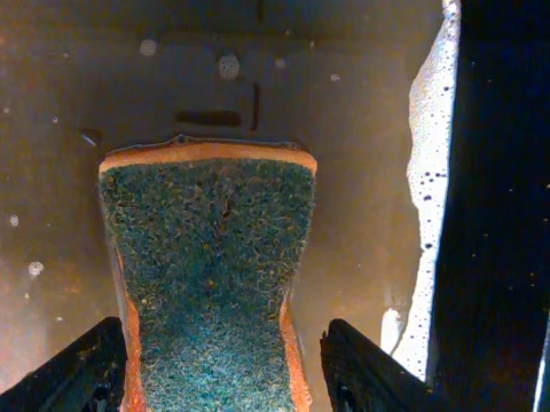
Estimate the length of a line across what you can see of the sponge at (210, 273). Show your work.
True size ≈ 4.4 cm
Edge pixels: (115, 273), (295, 273)
Apparent size = 295 − 115 = 180 px
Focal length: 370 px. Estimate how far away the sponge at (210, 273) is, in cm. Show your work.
Distance = focal length × true size ÷ apparent size = 370 × 4.4 ÷ 180 = 9.0 cm
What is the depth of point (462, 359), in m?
0.111
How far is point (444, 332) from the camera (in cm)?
11.8
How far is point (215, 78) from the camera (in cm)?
10.6
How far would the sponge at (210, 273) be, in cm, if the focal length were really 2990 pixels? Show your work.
Distance = focal length × true size ÷ apparent size = 2990 × 4.4 ÷ 180 = 73.1 cm
